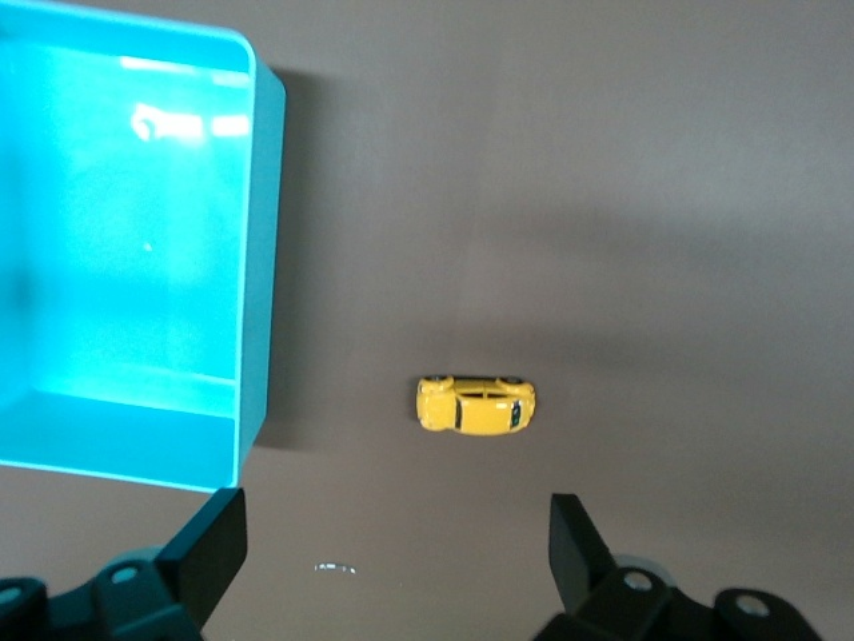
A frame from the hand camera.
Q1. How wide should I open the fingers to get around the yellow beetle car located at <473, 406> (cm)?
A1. 4.9 centimetres

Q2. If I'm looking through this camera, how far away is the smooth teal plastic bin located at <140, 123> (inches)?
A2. 16.2 inches

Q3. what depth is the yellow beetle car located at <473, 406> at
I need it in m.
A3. 0.443 metres

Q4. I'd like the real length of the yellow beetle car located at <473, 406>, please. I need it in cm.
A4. 10.4 centimetres

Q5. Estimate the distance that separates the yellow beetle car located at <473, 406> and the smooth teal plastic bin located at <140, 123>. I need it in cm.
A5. 35.6 centimetres

